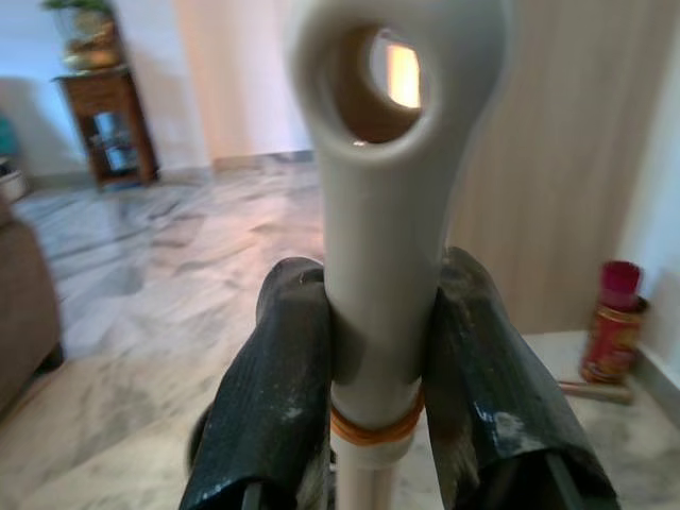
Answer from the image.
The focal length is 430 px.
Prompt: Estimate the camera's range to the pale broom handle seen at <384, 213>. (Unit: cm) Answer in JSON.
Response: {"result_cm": 6.5}

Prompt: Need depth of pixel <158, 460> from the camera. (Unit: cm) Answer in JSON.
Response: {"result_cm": 98.2}

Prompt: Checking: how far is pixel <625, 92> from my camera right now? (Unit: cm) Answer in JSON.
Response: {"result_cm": 92.2}

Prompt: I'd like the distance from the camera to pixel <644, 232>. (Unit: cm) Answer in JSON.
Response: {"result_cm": 101.9}

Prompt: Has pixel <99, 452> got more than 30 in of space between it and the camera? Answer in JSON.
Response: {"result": true}

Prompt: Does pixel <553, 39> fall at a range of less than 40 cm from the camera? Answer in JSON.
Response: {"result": false}

